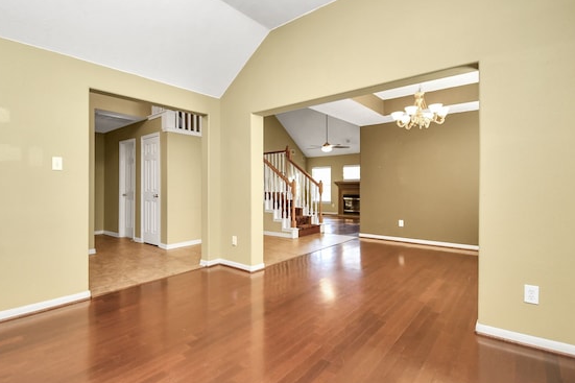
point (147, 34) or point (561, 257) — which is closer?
point (561, 257)

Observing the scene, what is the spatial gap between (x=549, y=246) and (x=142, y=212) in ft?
20.2

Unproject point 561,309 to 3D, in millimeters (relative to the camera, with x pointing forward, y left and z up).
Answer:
(2161, -1881, -808)

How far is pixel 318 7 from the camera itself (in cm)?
324

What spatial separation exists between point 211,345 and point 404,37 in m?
3.08

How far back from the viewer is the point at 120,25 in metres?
2.75

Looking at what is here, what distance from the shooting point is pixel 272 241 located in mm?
6179

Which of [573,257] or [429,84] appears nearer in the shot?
[573,257]

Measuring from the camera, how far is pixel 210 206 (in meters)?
4.27

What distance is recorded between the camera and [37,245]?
2611mm

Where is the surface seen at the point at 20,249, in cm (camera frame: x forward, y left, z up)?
(251, 244, -53)

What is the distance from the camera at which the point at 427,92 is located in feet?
18.2

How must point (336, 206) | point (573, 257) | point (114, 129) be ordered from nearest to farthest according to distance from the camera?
point (573, 257) → point (114, 129) → point (336, 206)

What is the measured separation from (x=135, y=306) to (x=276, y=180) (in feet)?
15.6

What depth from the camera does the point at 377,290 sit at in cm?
335

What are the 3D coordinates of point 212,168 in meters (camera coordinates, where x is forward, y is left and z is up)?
(4.29, 1.14, 0.35)

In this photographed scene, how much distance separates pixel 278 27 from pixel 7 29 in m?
2.74

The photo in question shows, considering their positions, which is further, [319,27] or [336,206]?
[336,206]

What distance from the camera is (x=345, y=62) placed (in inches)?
121

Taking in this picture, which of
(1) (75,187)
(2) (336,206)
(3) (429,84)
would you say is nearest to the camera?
(1) (75,187)

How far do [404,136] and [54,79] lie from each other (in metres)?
5.86

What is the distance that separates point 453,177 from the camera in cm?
570

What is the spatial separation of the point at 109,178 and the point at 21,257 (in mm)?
4835
